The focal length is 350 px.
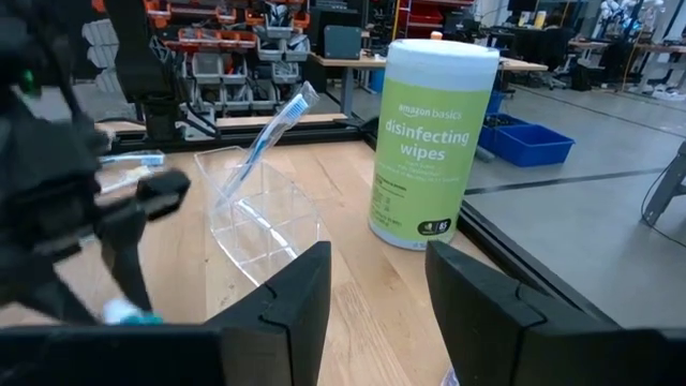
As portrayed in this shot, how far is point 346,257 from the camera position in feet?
1.235

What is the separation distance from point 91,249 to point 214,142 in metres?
0.288

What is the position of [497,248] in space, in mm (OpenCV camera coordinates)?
(169, 60, 383)

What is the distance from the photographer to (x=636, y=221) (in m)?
2.171

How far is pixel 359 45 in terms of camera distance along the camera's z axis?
213.5cm

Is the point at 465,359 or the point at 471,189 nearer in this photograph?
the point at 465,359

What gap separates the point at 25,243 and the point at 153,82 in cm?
38.3

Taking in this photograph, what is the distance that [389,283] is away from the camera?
0.345m

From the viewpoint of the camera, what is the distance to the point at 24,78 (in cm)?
24.2

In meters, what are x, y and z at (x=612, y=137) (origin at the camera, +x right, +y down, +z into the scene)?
(2.846, -0.602, 3.651)

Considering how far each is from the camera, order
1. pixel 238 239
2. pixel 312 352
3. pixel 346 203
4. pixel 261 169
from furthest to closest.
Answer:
pixel 261 169
pixel 346 203
pixel 238 239
pixel 312 352

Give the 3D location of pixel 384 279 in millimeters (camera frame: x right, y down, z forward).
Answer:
(40, 86, 351)

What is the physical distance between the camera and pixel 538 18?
4377 mm

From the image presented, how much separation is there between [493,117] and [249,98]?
218.0 centimetres

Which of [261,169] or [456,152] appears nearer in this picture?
[456,152]

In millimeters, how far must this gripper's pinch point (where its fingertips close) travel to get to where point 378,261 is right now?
272

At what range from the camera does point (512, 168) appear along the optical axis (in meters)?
2.778

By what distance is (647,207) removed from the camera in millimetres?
2149

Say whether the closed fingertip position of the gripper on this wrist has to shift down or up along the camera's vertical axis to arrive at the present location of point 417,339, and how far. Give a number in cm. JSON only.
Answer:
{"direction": "down", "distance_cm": 10.2}

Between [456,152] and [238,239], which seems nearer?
[456,152]

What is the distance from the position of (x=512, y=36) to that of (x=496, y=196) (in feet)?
8.455

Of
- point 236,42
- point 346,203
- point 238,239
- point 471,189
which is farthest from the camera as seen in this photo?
point 471,189

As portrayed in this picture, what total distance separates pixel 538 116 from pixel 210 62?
3.781 metres

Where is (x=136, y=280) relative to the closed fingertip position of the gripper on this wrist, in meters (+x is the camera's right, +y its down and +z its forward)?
(-0.157, 0.042, 0.132)

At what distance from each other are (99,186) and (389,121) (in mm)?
250

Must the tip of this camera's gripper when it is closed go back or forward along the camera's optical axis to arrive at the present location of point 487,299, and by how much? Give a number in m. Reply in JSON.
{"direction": "back", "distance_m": 0.040}

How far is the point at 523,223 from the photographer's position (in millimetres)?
2076
